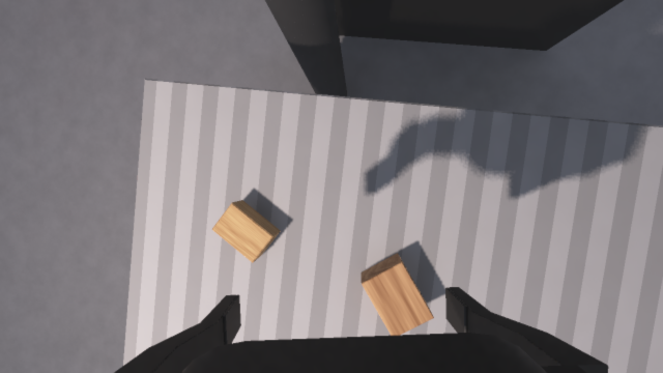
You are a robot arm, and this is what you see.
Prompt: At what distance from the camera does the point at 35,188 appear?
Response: Around 40.2 inches.

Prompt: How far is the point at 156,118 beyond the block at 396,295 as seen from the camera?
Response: Around 1.7 inches.

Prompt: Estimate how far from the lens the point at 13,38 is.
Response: Around 39.4 inches.

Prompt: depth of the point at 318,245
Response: Around 11.0 inches.

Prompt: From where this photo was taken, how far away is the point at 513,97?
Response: Around 34.2 inches.

